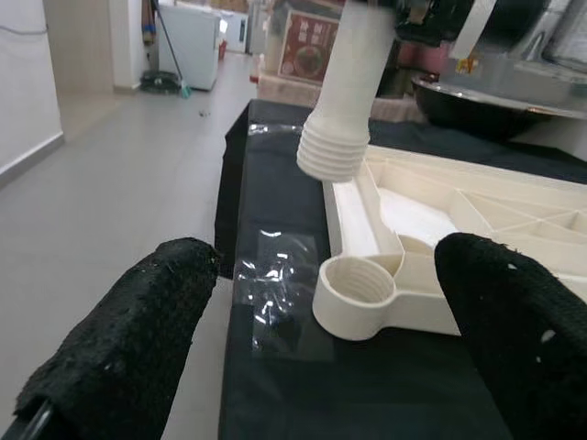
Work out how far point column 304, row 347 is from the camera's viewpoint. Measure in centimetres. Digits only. 25.4
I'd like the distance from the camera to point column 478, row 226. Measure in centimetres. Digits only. 40.9
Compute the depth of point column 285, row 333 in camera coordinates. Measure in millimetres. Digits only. 263
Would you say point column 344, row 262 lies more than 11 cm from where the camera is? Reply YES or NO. YES
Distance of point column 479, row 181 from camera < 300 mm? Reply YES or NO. NO
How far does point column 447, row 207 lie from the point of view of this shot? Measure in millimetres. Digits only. 474
